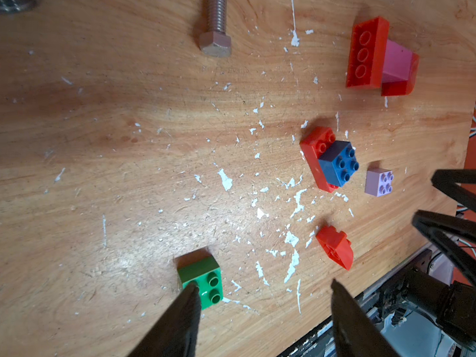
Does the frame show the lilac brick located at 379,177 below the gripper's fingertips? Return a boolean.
false
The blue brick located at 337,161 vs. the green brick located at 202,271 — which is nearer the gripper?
the green brick
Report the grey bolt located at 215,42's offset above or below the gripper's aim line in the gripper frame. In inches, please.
up 3.7 inches
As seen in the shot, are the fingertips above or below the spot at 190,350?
above
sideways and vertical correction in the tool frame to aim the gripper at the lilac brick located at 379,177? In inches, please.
right 6.4 inches and down 2.3 inches
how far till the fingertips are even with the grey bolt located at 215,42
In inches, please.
about 4.3 inches
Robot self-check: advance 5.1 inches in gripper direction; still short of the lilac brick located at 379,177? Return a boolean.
true
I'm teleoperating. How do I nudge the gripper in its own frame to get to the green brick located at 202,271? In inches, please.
left 1.9 inches, down 2.6 inches and forward 2.6 inches
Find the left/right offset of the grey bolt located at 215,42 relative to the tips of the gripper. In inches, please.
left 1.2 inches
